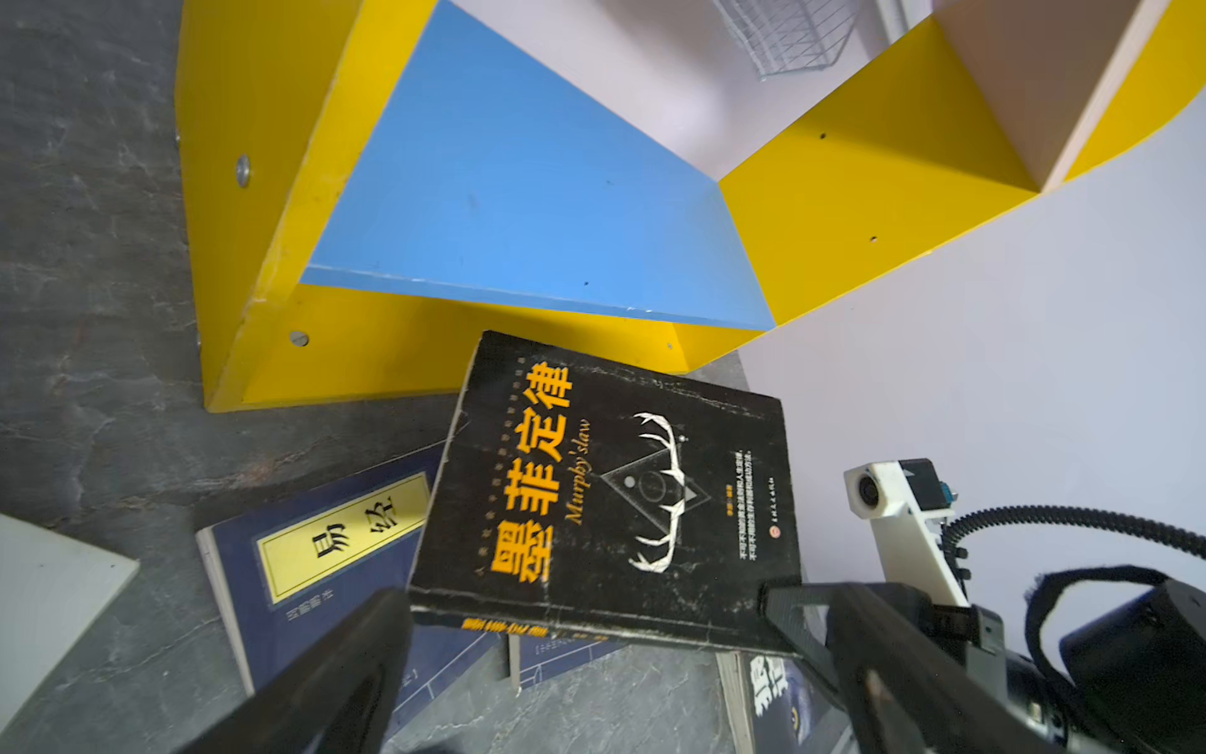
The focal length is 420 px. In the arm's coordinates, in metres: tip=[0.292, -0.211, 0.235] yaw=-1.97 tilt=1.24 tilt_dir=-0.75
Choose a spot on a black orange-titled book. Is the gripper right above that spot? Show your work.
Black orange-titled book: pixel (607, 497)
Spot straight below the gripper: (442, 643)
Gap right in the picture ~ 0.087 m
Gap up in the picture ~ 0.070 m
Picture right, in the arm's axes = (cos(yaw), sin(yaw)) = (cos(-1.97), sin(-1.97)) = (-0.389, -0.921)
Picture up, in the arm's axes = (-sin(yaw), cos(yaw)) = (0.921, -0.389)
Move = gap right * picture right + gap up * picture up = 0.087 * (-0.389, -0.921) + 0.070 * (0.921, -0.389) = (0.031, -0.107) m
New position = tip + move = (0.292, -0.211) + (0.031, -0.107) = (0.323, -0.318) m
Length of the move = sqrt(0.031**2 + (-0.107)**2) = 0.111 m
Lined up (within 0.02 m)? 0.111 >= 0.02, so no
